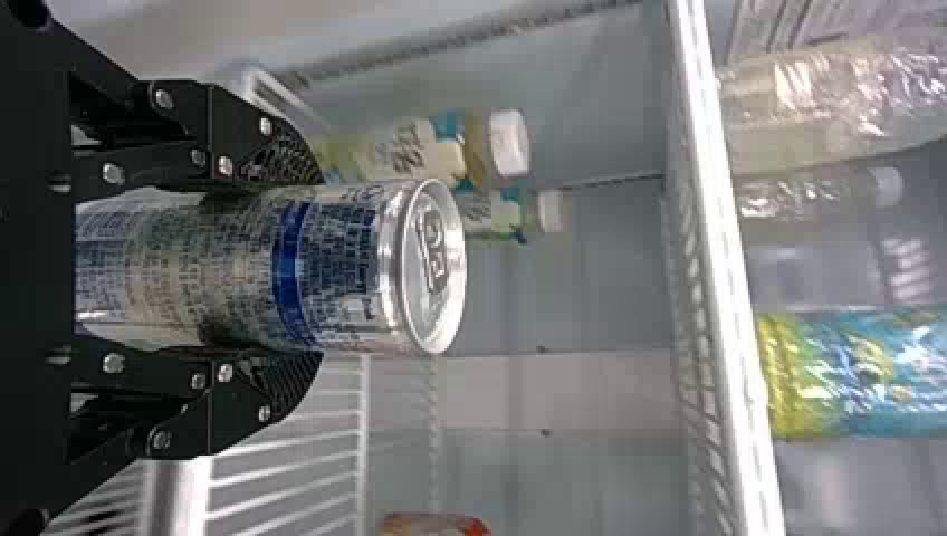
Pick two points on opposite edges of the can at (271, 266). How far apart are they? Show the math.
Real size ≈ 4.7 cm
Endpoints: (271, 190), (271, 347)
Size in pixels = 347 - 190 = 157 px
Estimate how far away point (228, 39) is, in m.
0.322
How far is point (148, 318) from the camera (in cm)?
14.8
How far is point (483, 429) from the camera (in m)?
0.564
